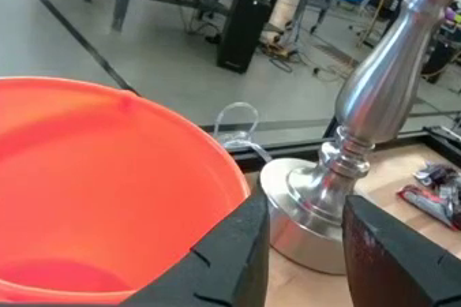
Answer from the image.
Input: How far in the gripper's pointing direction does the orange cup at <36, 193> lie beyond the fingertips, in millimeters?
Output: 126 millimeters.
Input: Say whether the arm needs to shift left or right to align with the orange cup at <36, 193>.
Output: Left.
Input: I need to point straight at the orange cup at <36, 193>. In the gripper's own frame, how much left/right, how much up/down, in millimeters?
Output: Left by 143 millimeters, then down by 57 millimeters.
